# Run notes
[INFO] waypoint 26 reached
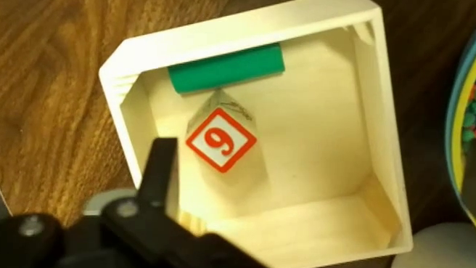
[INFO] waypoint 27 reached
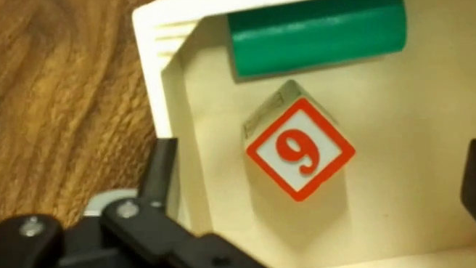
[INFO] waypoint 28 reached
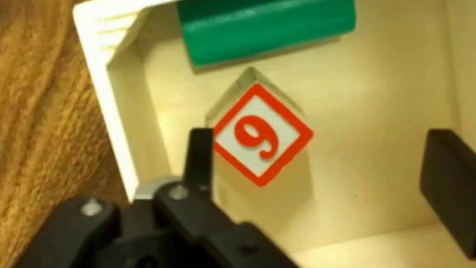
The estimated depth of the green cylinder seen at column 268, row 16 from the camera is 18.3 cm.
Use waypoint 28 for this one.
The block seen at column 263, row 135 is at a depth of 19.6 cm.
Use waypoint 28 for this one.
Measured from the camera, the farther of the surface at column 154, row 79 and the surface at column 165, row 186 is the surface at column 154, row 79.
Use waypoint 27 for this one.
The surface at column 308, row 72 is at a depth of 21.7 cm.
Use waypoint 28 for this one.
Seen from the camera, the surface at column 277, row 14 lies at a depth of 18.3 cm.
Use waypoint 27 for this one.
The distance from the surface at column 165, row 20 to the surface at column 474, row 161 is 9.8 cm.
